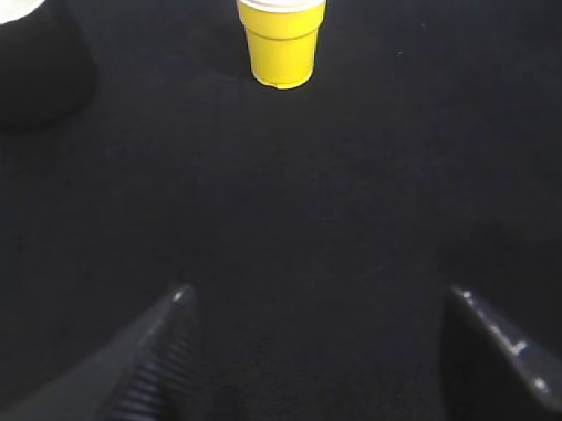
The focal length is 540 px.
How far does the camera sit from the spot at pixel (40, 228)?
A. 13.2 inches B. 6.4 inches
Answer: A
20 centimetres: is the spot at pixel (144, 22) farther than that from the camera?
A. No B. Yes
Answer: B
